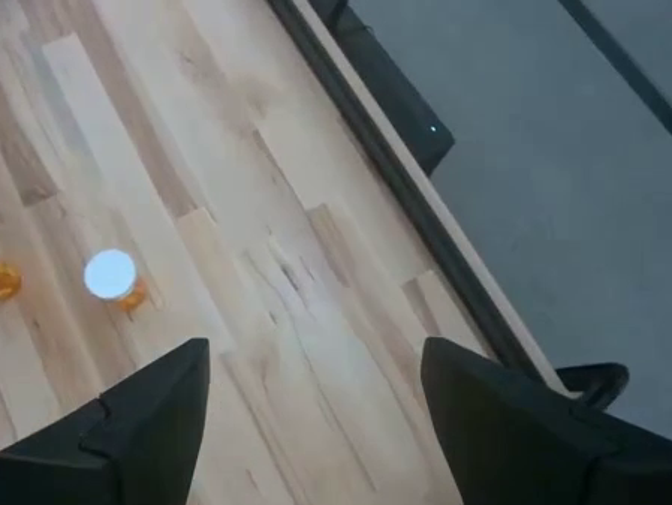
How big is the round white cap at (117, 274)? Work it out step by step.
Real size: about 4.6 cm
Edge pixels: (84, 274), (136, 274)
Size in the image = 136 - 84 = 52 px
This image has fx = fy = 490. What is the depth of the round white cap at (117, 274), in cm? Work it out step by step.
Depth = focal length * real size / size in the image = 490 * 4.6 / 52 = 43.3 cm
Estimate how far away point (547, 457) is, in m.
0.06
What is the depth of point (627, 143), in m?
1.56
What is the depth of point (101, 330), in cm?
47.9
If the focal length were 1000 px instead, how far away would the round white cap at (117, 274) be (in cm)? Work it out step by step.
Depth = focal length * real size / size in the image = 1000 * 4.6 / 52 = 88.5 cm
